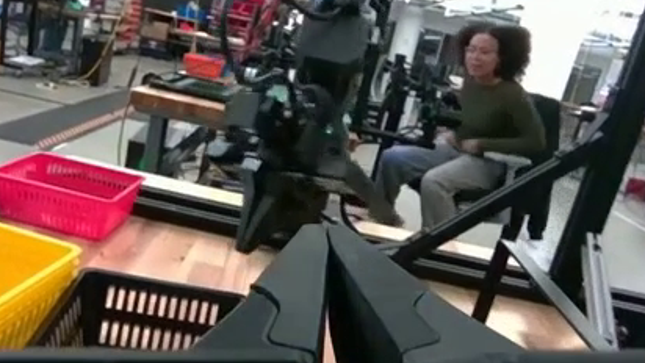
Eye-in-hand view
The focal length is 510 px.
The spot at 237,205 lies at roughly 73.9 centimetres from the camera.
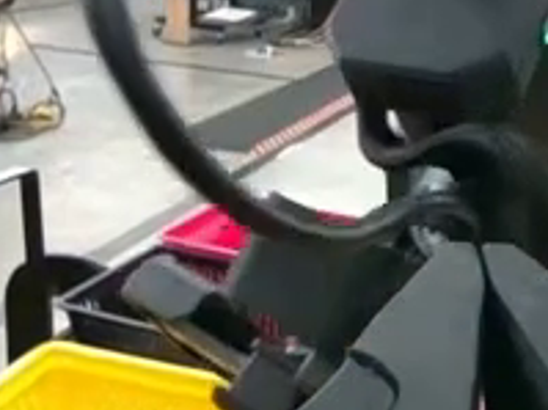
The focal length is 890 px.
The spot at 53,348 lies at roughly 41.6 centimetres from the camera.
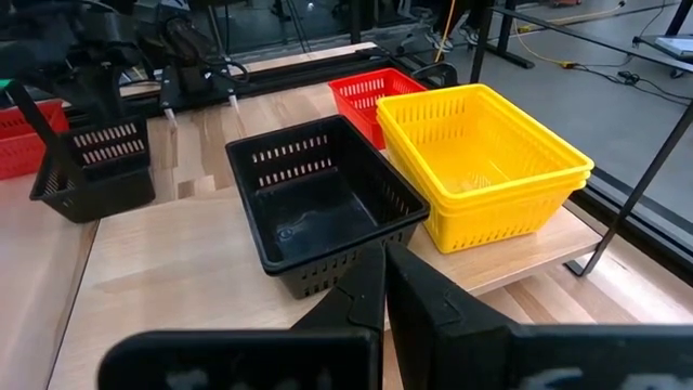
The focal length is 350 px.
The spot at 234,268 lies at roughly 28.2 centimetres from the camera.
